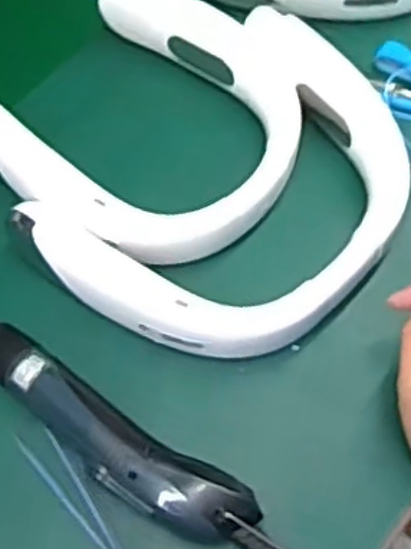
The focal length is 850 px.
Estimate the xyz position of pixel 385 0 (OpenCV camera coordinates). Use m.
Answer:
(0.137, -0.208, 0.654)

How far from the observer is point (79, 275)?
0.520m

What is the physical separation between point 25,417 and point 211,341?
12.3cm

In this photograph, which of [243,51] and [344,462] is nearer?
[344,462]

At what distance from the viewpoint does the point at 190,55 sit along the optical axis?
0.623 metres

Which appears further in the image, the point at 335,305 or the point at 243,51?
the point at 243,51

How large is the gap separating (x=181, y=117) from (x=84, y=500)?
0.997 feet

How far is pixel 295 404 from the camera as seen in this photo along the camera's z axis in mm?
531

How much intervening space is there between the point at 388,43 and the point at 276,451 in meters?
0.318

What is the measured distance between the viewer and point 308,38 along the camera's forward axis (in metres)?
0.602

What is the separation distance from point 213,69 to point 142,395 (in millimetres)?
244

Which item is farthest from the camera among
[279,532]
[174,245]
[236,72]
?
[236,72]

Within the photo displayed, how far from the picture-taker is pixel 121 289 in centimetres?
51.5

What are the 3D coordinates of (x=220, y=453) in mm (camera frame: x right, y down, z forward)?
(9, 109, 516)

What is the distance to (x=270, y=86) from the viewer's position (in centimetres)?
60.2

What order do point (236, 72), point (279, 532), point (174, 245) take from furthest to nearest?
1. point (236, 72)
2. point (174, 245)
3. point (279, 532)

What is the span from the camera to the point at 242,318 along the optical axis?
506mm

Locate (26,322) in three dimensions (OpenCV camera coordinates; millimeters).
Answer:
(-118, 32, 555)

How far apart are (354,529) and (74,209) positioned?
0.257 meters

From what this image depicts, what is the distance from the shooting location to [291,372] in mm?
540

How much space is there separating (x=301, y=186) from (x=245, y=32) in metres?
0.121

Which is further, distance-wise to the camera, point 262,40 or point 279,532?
point 262,40

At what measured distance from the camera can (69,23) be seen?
0.643m
